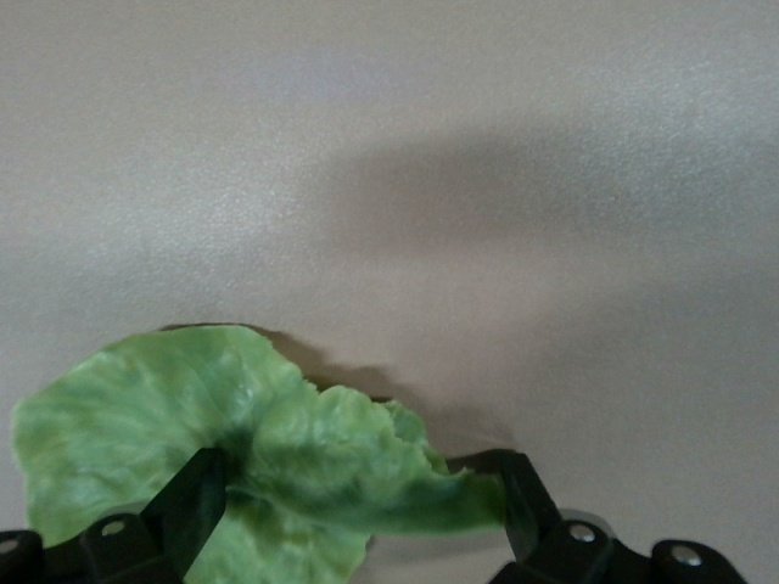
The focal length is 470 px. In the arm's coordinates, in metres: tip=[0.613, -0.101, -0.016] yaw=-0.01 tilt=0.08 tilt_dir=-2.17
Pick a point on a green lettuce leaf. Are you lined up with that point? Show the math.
Green lettuce leaf: at (245, 451)
Going straight down, the gripper lands at: (363, 475)
Gap right in the image ≈ -0.032 m
Gap up in the image ≈ 0.022 m
Image right, in the arm's axes = (cos(yaw), sin(yaw)) = (cos(-0.01), sin(-0.01)) = (1.000, -0.010)
Image up, in the arm's axes = (-sin(yaw), cos(yaw)) = (0.010, 1.000)
Move = gap right * image right + gap up * image up = -0.032 * (1.000, -0.010) + 0.022 * (0.010, 1.000) = (-0.032, 0.022) m
New position = tip + move = (0.613, -0.101) + (-0.032, 0.022) = (0.581, -0.079) m
Length of the move = sqrt((-0.032)^2 + 0.022^2) = 0.039 m
Lined up (within 0.02 m)? 0.039 >= 0.02, so no
